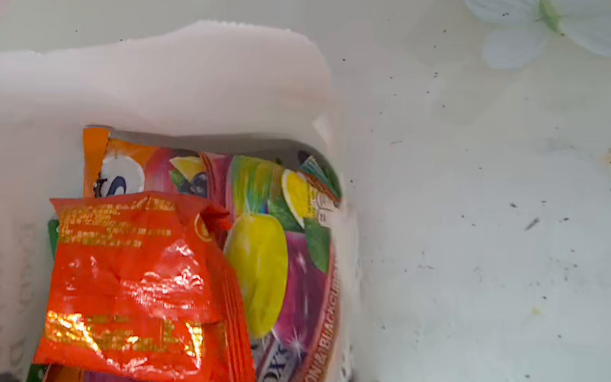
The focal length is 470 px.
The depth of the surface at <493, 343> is 346 mm.
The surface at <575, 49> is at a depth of 377 mm.
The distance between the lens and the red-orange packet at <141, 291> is 184 mm.
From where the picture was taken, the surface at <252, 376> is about 188 mm away.
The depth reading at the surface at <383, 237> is 370 mm.
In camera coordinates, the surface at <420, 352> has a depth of 351 mm.
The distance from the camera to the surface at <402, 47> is 398 mm.
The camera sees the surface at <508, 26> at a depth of 387 mm.
